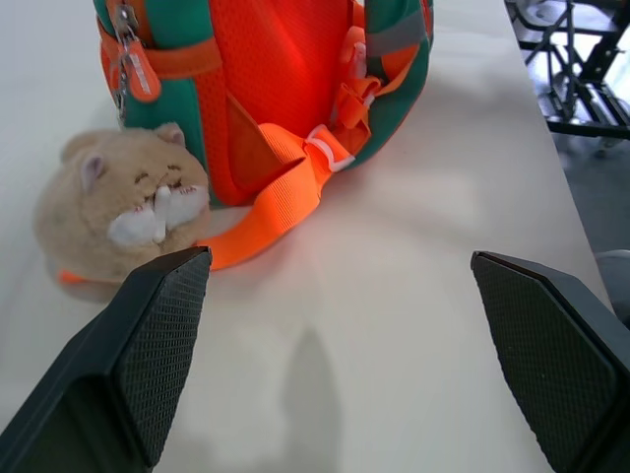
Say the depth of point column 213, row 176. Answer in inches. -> 9.0 inches
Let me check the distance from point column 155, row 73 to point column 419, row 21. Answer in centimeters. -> 13.9 centimeters
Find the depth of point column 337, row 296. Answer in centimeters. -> 22.6 centimeters
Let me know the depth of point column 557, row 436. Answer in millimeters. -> 69 millimeters
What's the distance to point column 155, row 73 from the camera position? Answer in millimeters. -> 182 millimeters
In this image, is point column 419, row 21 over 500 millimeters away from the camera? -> No
